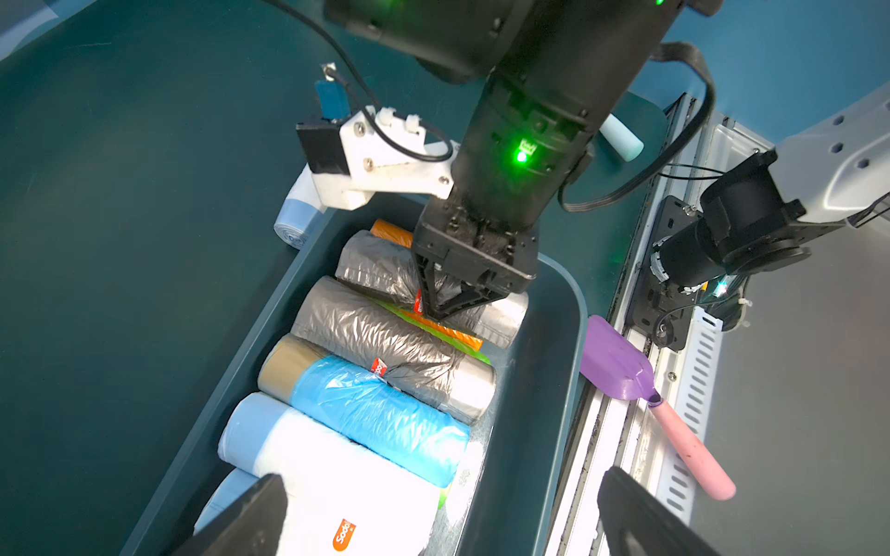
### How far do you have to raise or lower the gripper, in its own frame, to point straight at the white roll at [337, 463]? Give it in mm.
Shift 94 mm down.

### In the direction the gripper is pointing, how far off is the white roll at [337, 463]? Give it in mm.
Roughly 76 mm.

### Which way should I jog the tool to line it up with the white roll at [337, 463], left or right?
Left for the white roll at [337, 463].

